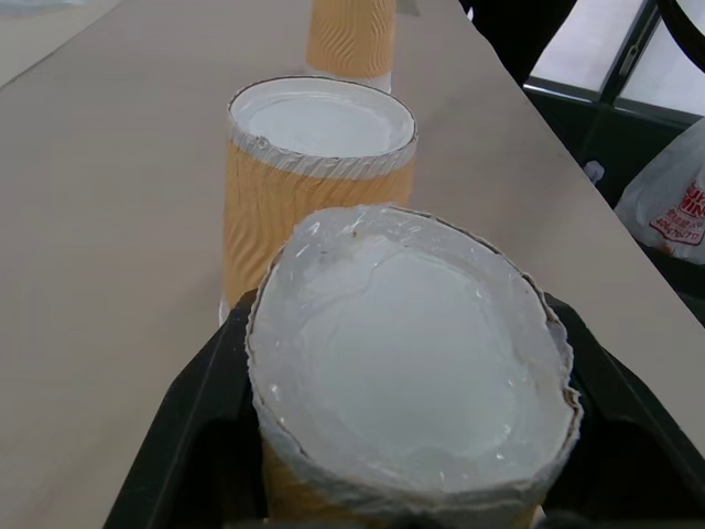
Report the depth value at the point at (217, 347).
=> 0.072 m
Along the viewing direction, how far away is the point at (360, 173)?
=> 0.113 m
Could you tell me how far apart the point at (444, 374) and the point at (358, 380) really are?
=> 0.012 m
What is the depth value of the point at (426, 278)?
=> 0.070 m
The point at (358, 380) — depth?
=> 0.060 m
